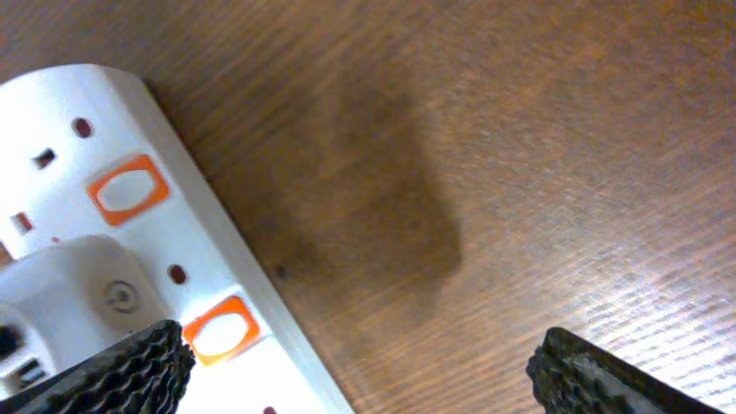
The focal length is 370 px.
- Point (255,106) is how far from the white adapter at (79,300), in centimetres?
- 8.0 centimetres.
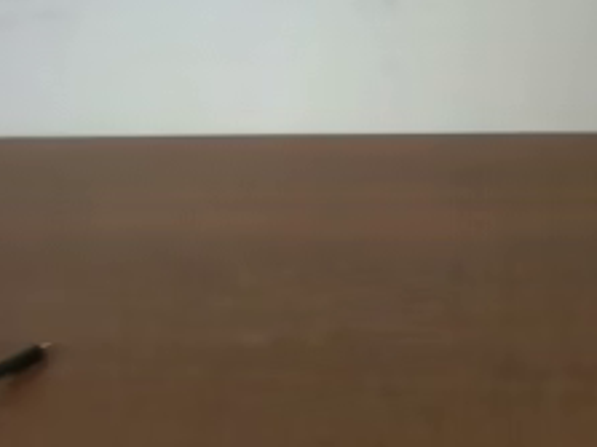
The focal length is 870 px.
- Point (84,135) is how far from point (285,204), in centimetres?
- 21.4 centimetres.
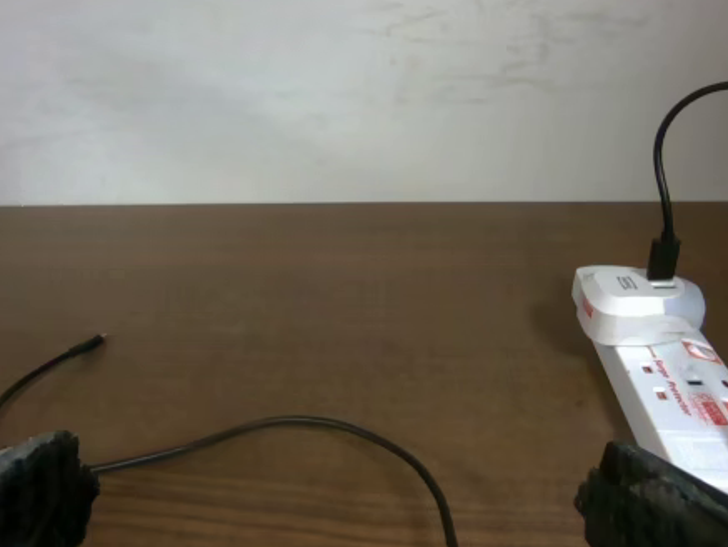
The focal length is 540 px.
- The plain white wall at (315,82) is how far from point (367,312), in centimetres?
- 27.4 centimetres.
